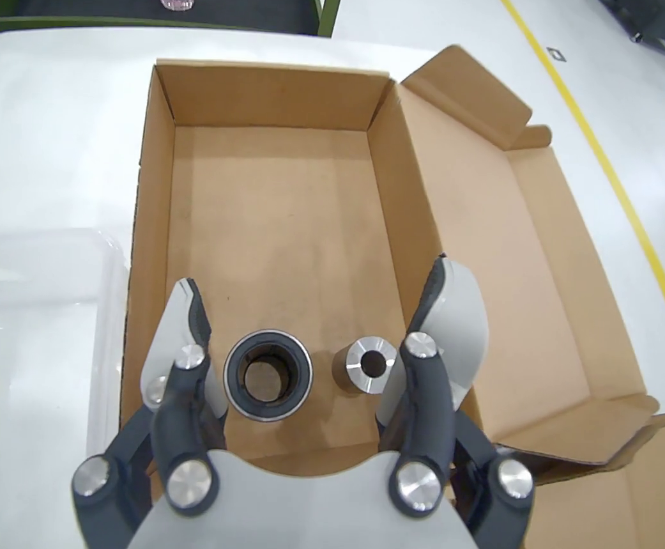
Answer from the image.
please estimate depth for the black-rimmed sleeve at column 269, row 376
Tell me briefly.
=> The black-rimmed sleeve at column 269, row 376 sits about 23.5 cm away.
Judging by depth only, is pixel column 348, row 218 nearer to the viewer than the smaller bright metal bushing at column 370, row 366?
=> no
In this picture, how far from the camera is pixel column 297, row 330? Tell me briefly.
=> I'd say 25.5 cm.
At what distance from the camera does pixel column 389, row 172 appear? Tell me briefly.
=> I'd say 29.7 cm.
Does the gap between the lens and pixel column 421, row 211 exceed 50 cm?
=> no
